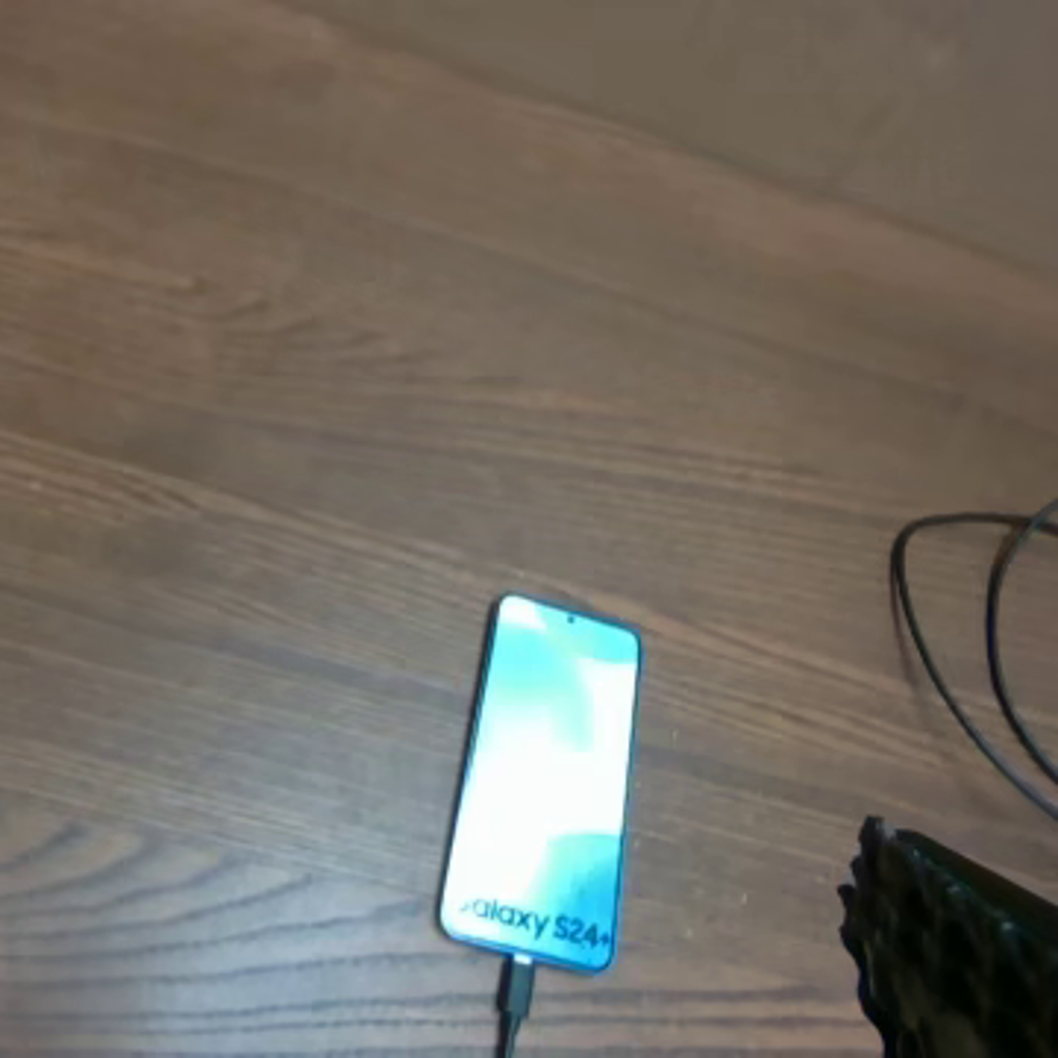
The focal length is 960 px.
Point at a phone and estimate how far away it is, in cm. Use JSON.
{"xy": [539, 827], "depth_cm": 41.0}
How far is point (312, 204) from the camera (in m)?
0.56
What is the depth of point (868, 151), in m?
0.66
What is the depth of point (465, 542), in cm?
47.7
